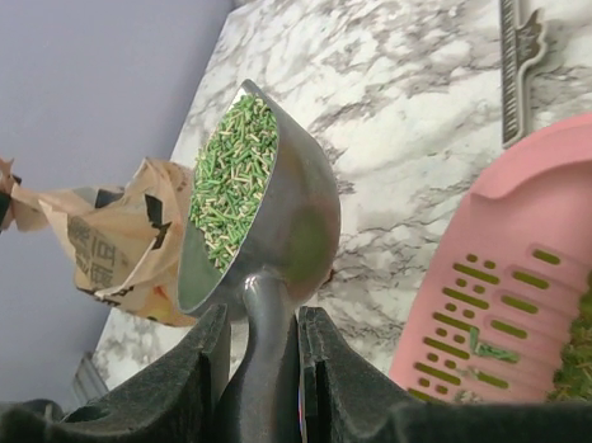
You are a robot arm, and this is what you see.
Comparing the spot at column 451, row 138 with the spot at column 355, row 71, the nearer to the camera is the spot at column 451, row 138.
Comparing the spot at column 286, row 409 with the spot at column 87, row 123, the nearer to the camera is the spot at column 286, row 409.
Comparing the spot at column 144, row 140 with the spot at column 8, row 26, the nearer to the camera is the spot at column 8, row 26.
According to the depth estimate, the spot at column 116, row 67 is 90 cm from the camera.
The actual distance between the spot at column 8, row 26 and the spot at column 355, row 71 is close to 60 cm.
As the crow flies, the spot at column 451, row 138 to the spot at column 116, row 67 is 70 cm.
